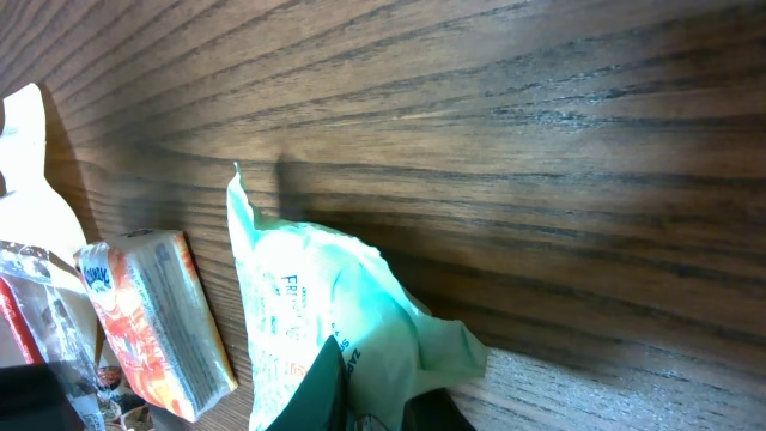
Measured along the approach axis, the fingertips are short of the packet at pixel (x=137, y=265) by 4.7 cm.
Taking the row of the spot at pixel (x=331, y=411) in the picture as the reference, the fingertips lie above it.
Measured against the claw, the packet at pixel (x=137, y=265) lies left.
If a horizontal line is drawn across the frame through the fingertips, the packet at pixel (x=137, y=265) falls above it.
